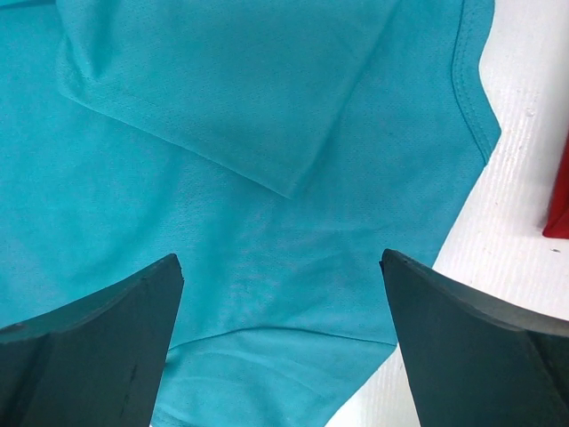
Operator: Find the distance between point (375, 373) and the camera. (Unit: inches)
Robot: 9.6 in
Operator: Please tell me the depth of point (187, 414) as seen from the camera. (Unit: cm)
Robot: 24.7 cm
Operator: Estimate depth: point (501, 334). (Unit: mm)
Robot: 69 mm
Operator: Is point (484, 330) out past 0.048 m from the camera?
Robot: Yes
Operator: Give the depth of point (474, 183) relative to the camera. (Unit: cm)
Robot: 20.0 cm
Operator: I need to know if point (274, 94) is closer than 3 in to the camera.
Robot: No
